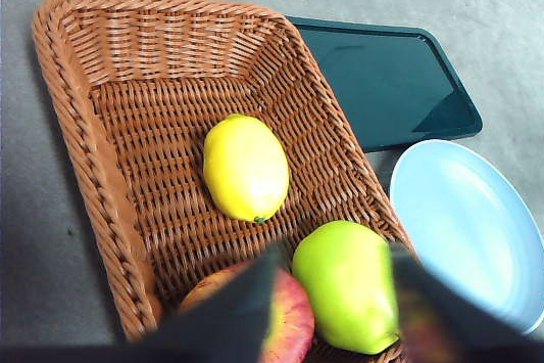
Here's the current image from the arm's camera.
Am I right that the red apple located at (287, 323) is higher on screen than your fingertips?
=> No.
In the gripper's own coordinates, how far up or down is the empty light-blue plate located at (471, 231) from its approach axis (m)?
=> The gripper should go 0.163m down.
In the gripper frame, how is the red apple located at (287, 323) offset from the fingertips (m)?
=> Go 0.025m left, 0.094m down and 0.084m forward.
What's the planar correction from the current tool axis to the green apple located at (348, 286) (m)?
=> Move the gripper 0.008m right and 0.094m down.
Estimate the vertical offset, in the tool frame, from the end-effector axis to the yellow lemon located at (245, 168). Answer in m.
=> Move the gripper 0.037m down.
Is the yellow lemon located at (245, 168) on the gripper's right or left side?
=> Confirmed: left.
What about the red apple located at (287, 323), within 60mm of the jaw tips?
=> no
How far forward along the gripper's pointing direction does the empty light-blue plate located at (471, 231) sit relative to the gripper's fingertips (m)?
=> 0.306m.
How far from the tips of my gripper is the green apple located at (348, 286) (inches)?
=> It measures 5.9in.
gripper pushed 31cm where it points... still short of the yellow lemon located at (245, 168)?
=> no
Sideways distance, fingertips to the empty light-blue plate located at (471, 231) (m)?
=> Approximately 0.140m right.
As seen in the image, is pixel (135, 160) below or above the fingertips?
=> In the image, pixel (135, 160) is above the fingertips.
